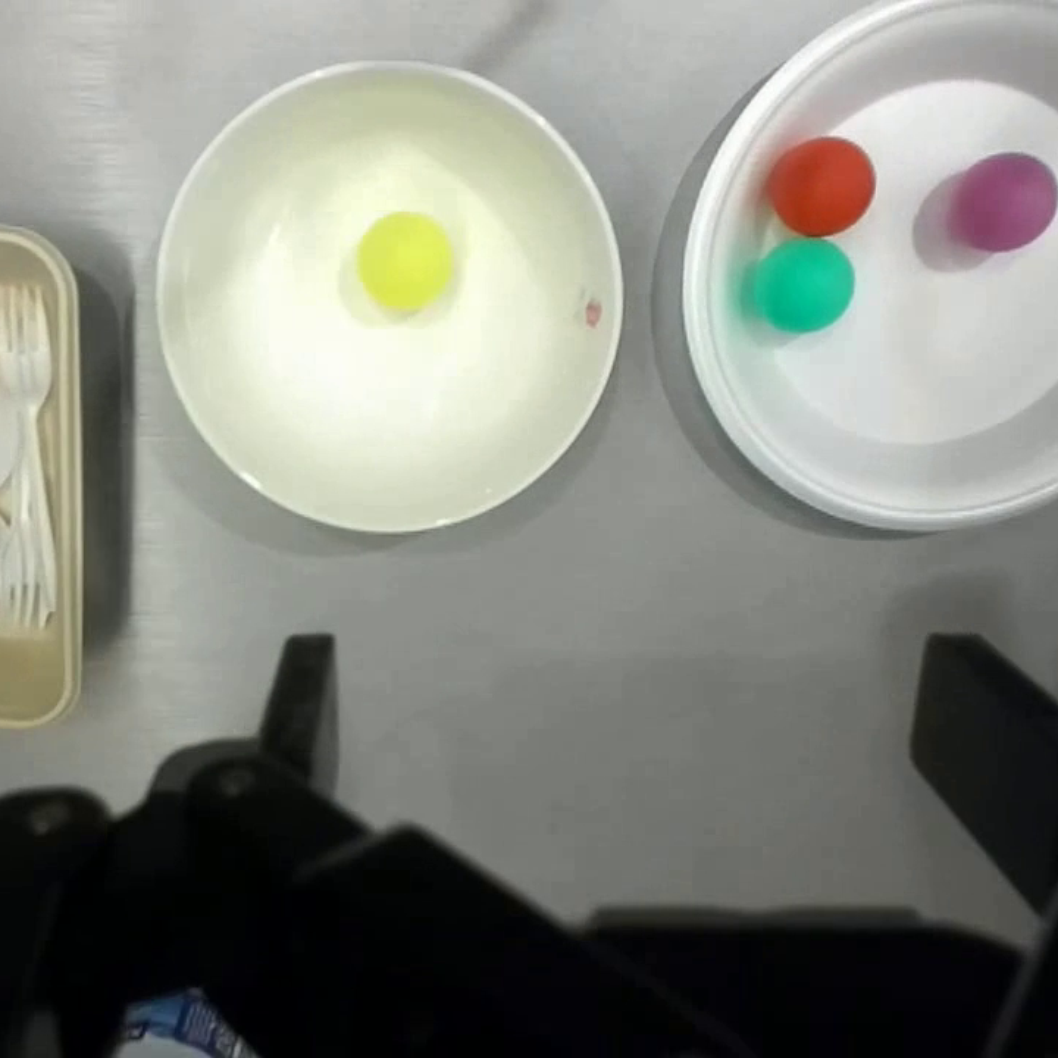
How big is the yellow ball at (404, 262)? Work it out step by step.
Real size ~ 4.0 cm
Edges: (404, 212), (404, 310)
Apparent size = 310 - 212 = 98 px
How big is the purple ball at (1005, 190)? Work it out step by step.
Real size ~ 3.9 cm
Edges: (1005, 153), (1005, 250)
Apparent size = 250 - 153 = 97 px
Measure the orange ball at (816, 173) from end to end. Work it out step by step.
Real size ~ 4.0 cm
Edges: (801, 143), (844, 230)
Apparent size = sqrt((844 - 801)**2 + (230 - 143)**2) = 97 px
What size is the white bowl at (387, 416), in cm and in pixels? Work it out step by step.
Real size ~ 17.8 cm
Edges: (390, 63), (390, 531)
Apparent size = 531 - 63 = 468 px
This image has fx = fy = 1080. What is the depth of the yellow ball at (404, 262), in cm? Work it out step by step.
Distance = focal length * real size / apparent size = 1080 * 4.0 / 98 = 44.1 cm
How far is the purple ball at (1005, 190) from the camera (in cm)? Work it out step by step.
Distance = focal length * real size / apparent size = 1080 * 3.9 / 97 = 43.4 cm
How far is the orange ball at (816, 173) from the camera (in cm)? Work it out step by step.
Distance = focal length * real size / apparent size = 1080 * 4.0 / 97 = 44.5 cm
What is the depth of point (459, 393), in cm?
48.1
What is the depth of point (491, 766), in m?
0.554
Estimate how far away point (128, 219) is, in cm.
47.7
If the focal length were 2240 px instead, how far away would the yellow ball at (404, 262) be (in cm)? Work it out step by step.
Distance = focal length * real size / apparent size = 2240 * 4.0 / 98 = 91.4 cm
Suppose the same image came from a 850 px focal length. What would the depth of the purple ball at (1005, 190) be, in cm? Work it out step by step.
Distance = focal length * real size / apparent size = 850 * 3.9 / 97 = 34.2 cm
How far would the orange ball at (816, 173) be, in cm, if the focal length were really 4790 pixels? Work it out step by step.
Distance = focal length * real size / apparent size = 4790 * 4.0 / 97 = 197.5 cm
